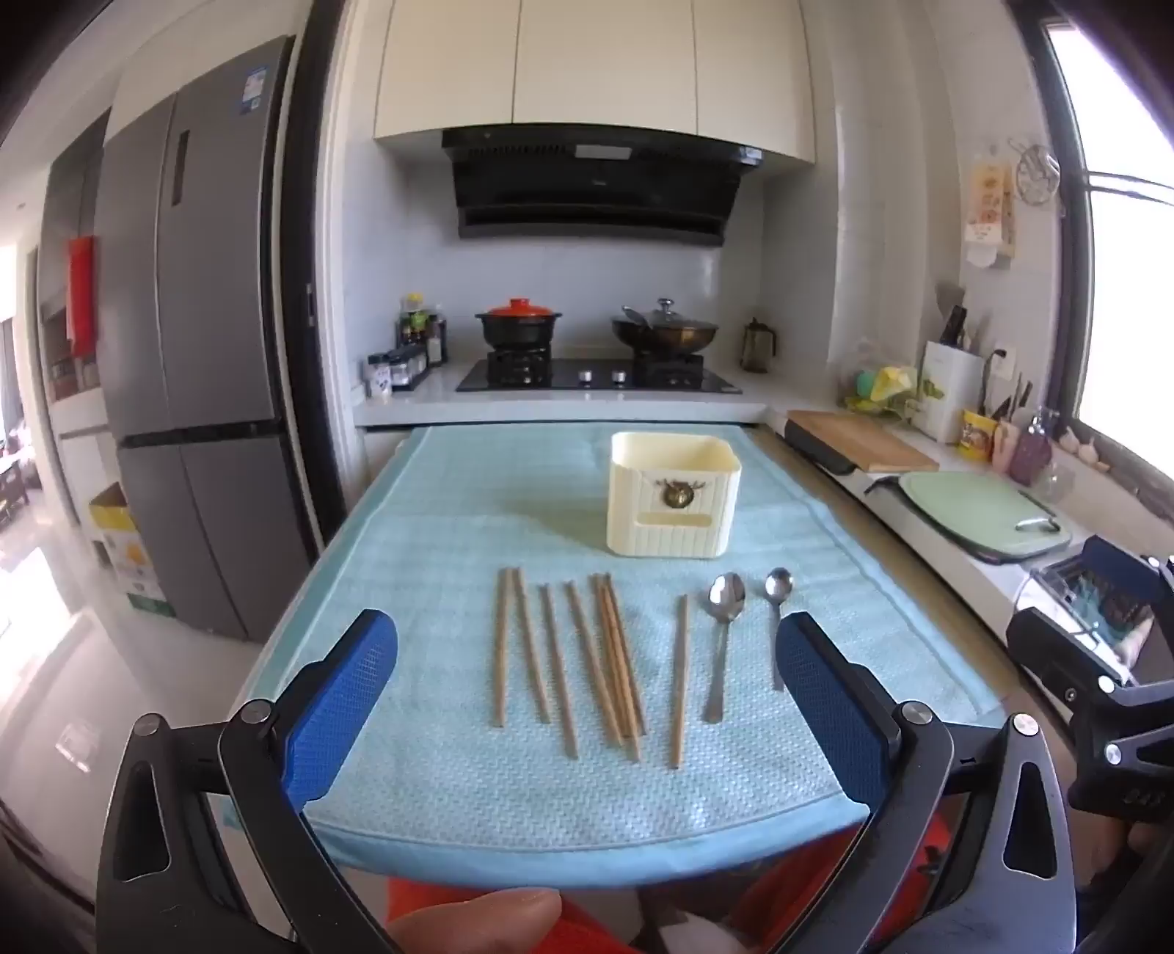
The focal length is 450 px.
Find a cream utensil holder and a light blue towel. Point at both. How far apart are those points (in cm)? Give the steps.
Cream utensil holder: at (670, 485), depth ~ 52.8 cm
Light blue towel: at (442, 796), depth ~ 27.1 cm
Gap across the image ~ 31.4 cm
Depth gap = 52.8 - 27.1 = 25.7 cm
Total distance = sqrt(gap across the image**2 + depth gap**2) = sqrt(31.4**2 + 25.7**2) = 40.6 cm
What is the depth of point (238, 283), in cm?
76.2
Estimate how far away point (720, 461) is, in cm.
60.5
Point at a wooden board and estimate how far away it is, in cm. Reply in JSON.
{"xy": [858, 439], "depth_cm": 79.4}
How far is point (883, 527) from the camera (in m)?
0.648
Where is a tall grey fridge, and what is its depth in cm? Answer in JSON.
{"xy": [205, 508], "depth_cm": 99.1}
